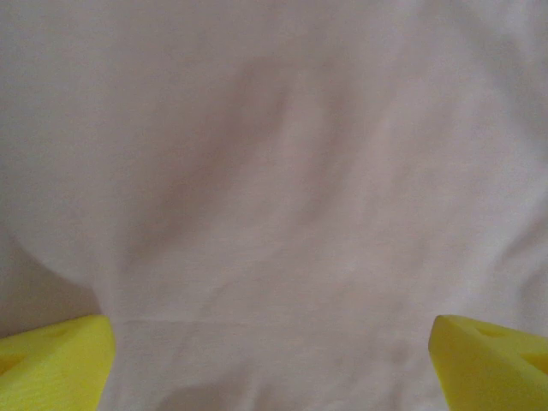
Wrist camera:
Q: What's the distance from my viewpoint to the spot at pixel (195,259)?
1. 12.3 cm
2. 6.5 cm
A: 1
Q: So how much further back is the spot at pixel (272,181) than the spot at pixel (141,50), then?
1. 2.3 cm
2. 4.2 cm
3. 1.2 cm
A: 1
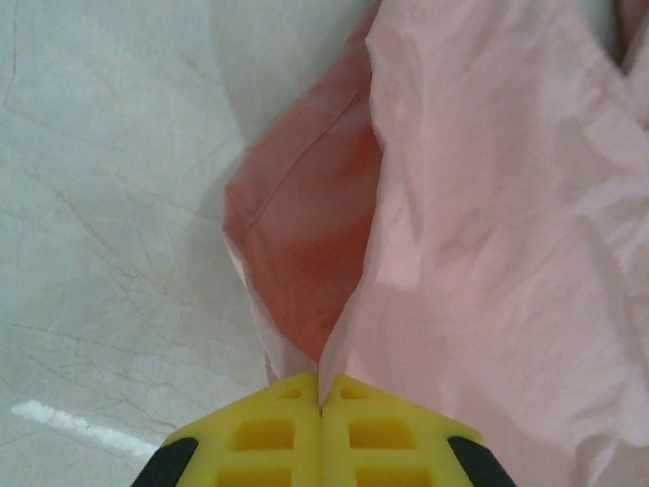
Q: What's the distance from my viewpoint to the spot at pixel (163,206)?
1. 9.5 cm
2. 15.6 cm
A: 2
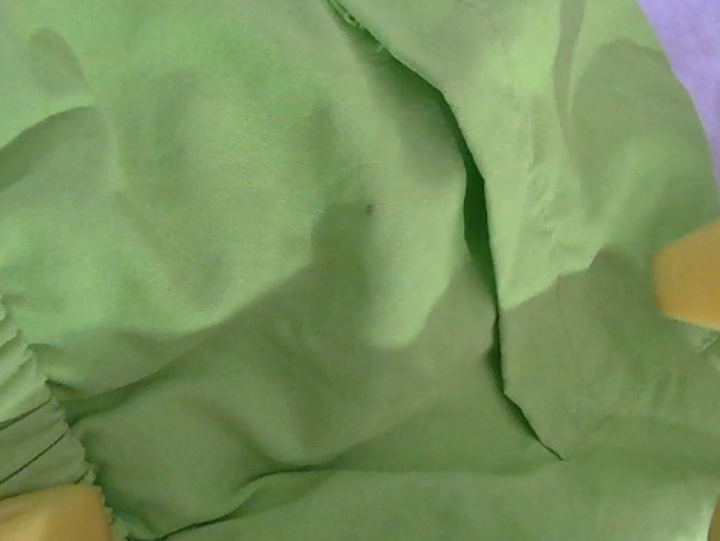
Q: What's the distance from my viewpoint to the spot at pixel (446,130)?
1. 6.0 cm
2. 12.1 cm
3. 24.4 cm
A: 2
